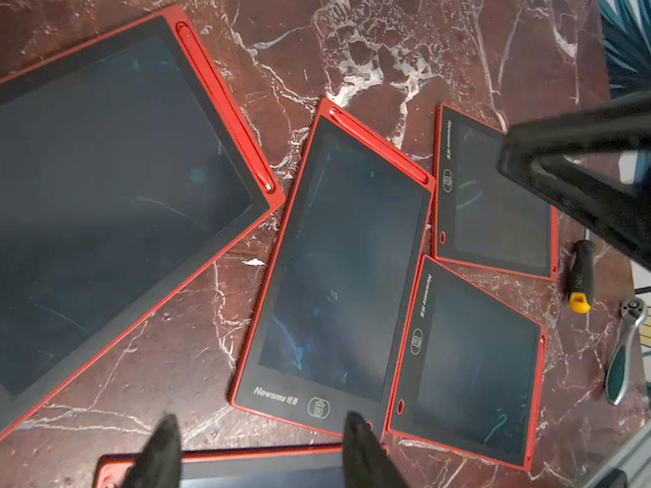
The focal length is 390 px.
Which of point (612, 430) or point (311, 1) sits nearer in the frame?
point (311, 1)

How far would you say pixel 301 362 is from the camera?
0.29 metres

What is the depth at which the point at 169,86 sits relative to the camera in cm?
22.7

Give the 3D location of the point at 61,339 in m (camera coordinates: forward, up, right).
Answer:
(0.190, -0.048, -0.140)

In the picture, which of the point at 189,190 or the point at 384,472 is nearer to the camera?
the point at 384,472

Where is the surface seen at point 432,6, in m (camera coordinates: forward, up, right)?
(0.398, 0.225, 0.104)

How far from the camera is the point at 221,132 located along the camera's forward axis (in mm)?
250

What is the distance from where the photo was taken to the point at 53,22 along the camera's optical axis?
18.8cm

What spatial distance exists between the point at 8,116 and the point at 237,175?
134 millimetres

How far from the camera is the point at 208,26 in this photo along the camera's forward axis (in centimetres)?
24.7

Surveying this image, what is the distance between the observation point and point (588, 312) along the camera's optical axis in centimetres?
58.3

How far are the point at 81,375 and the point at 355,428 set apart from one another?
0.18 meters

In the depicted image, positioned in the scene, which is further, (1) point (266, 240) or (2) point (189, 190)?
(1) point (266, 240)

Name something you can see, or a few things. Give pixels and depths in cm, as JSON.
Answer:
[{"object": "screwdriver", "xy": [580, 279], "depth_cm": 53.5}, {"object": "ratchet wrench", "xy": [624, 349], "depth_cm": 61.0}]

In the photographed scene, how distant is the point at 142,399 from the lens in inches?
8.71

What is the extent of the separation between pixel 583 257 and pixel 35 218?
591 millimetres

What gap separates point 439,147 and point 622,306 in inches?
16.96

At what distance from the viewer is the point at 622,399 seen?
634 millimetres
